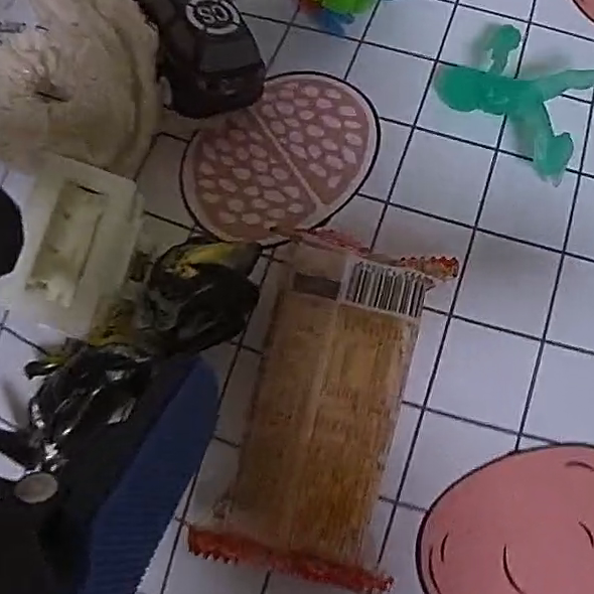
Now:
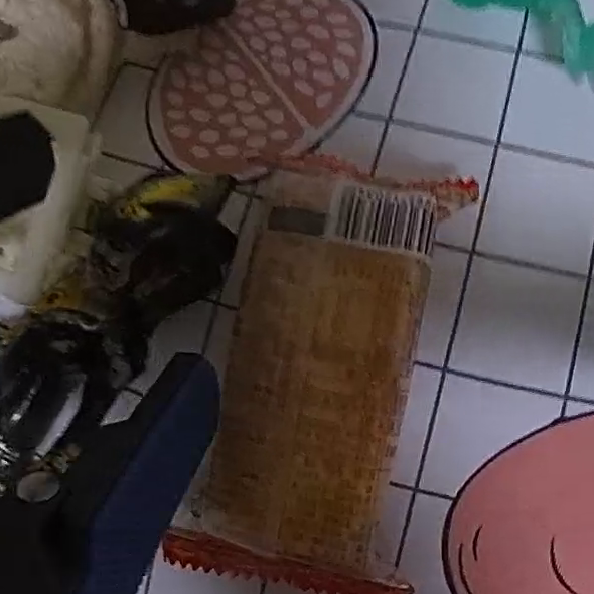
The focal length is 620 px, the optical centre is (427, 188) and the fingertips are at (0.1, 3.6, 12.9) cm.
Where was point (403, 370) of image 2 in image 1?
[393, 407]
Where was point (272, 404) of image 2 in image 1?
[290, 427]
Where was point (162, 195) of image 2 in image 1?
[205, 257]
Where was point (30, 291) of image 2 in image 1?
[85, 325]
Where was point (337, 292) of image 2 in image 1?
[346, 344]
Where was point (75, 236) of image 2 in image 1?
[127, 283]
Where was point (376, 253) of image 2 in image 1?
[377, 314]
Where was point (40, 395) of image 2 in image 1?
[89, 412]
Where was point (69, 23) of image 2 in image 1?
[124, 100]
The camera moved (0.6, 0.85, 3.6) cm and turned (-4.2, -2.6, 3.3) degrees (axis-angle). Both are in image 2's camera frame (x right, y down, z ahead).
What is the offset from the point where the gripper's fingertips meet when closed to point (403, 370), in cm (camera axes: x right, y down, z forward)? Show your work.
In image 1: (393, 407)
Lens distortion: small
With the camera's turn undone = (393, 407) rotated by (4.2, 2.6, -3.3) degrees = (433, 358)
Disparity in x = 433 − 403 = 30 px
Pixels from centre = 433 − 427 = 6 px
Depth = (focal length × move right − pixels from centre × move ahead) / disparity = (620 × 0.6 − 6 × 3.6) / 30 = (372 − 21.6) / 30 = 350.4 / 30 = 11.7 cm
Right of the camera = (x − centre x) × depth / focal length = (403 − 427) × 11.7 / 620 = -0.5 cm
Down from the camera = (y − centre y) × depth / focal length = (370 − 188) × 11.7 / 620 = 3.4 cm
From the fingertips = (right, down, depth) − fingertips = (-0.5, 3.4, 11.7) − (0.1, 3.6, 12.9) = (-0.6, -0.2, -1.2) cm
Between the fingers? yes
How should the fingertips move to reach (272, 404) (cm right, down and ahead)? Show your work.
In image 1: (290, 427)
Lens distortion: noticeable, but triangulation still works here
With the camera's turn undone = (290, 427) rotated by (4.2, 2.6, -3.3) degrees = (334, 381)
Disparity in x = 334 − 272 = 62 px
Pixels from centre = 334 − 427 = -93 px
Depth = (focal length × move right − pixels from centre × move ahead) / disparity = (620 × 0.6 − (-93) × 3.6) / 62 = (372 − (-334.8)) / 62 = 706.8 / 62 = 11.4 cm
Right of the camera ≈ -3.0 cm
Down from the camera ≈ 4.2 cm
From the fingertips = (right, down, depth) − fingertips = (-3.0, 4.2, 11.4) − (0.1, 3.6, 12.9) = (-3.1, 0.6, -1.5) cm
Between the fingers? maybe
